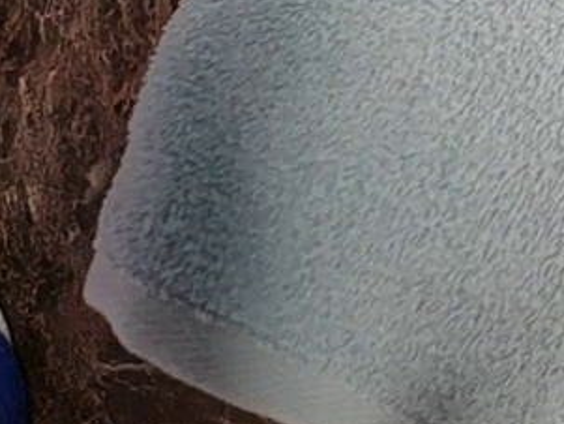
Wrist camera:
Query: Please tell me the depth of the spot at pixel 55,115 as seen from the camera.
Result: Approx. 17.1 cm
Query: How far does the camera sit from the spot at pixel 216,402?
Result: Approx. 17.0 cm
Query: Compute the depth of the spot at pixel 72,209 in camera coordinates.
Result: Approx. 17.6 cm
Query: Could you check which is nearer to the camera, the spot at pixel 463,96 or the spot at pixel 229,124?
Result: The spot at pixel 463,96
